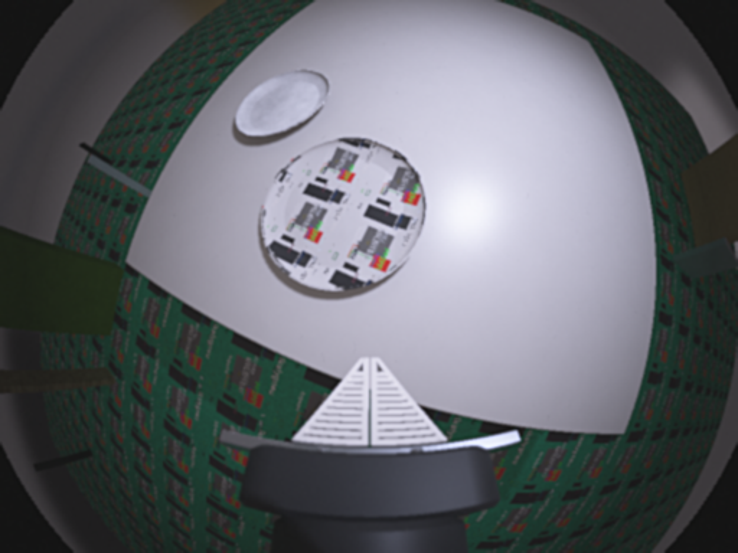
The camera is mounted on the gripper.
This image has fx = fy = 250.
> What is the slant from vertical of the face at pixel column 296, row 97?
90 degrees
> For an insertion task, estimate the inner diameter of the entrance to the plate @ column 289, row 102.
7 inches
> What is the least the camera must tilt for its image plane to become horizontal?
11 degrees
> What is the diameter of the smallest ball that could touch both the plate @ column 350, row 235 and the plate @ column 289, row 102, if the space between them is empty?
2 inches
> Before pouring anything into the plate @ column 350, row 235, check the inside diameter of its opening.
9 inches
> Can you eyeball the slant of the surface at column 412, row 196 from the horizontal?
21 degrees
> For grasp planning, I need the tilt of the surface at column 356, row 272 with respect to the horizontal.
18 degrees
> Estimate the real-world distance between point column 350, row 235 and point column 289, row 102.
12 inches
